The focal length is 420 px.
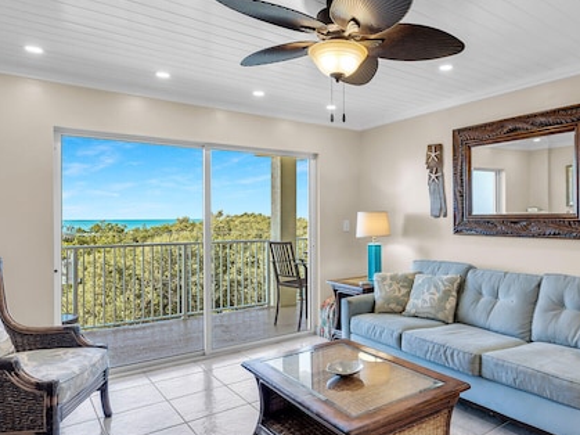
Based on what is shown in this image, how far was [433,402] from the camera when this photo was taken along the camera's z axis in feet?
6.62

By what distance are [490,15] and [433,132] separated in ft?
6.63

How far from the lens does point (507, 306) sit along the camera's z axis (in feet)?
10.3

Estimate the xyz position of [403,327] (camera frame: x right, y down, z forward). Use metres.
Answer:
(0.92, 0.88, 3.34)

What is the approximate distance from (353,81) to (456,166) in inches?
76.1

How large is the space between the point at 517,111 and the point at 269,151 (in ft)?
8.41

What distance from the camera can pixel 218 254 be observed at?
541 centimetres

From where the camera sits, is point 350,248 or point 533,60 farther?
point 350,248

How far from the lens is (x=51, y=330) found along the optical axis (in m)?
3.17

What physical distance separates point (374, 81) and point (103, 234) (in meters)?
3.30

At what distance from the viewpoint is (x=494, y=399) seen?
8.52 ft

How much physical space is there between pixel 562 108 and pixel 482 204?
1.07 meters

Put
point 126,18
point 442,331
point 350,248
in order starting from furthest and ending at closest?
point 350,248
point 442,331
point 126,18

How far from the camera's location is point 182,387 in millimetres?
3689

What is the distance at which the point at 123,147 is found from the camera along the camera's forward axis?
4.23 metres

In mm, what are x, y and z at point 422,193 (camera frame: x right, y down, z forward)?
(1439, -263, 4387)

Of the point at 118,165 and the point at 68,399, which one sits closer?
the point at 68,399

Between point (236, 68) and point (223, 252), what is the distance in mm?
2709

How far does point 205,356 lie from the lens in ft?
14.5

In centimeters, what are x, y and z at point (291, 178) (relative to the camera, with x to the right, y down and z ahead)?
(4, -48, 514)

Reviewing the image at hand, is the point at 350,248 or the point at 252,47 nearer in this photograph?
the point at 252,47

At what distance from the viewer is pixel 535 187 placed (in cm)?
329

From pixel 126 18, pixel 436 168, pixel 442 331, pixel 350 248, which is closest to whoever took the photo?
pixel 126 18
